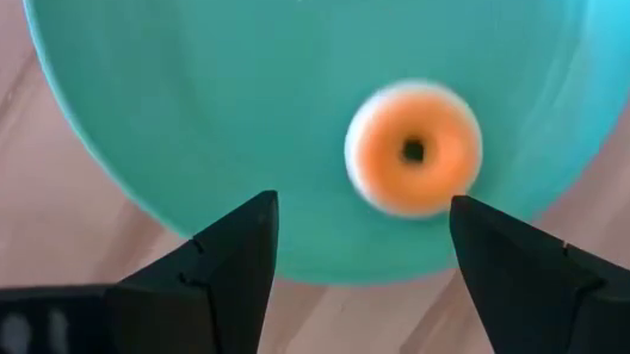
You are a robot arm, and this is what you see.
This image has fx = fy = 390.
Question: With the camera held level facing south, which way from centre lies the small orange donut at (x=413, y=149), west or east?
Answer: west

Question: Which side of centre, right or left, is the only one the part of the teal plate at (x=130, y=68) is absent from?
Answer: right

